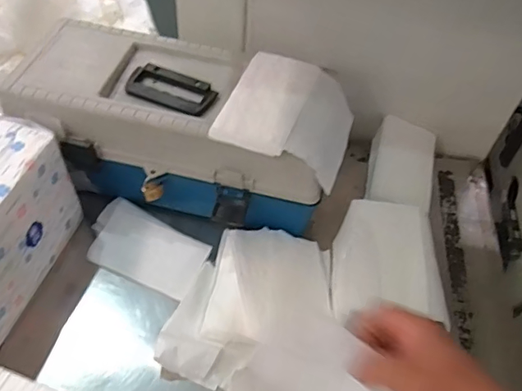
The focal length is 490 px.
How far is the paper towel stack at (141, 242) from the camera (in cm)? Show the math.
Edges: (94, 223), (195, 279)
Actual size: about 15.5 cm
Size in the image = sqrt((195 - 94)^2 + (279 - 223)^2) = 115 px
Distance from the camera = focal length * actual size / size in the image = 490 * 15.5 / 115 = 66.0 cm
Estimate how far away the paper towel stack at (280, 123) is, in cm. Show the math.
Edges: (232, 91), (347, 147)
Actual size: about 15.4 cm
Size in the image = sqrt((347 - 232)^2 + (147 - 91)^2) = 128 px
Distance from the camera = focal length * actual size / size in the image = 490 * 15.4 / 128 = 59.0 cm
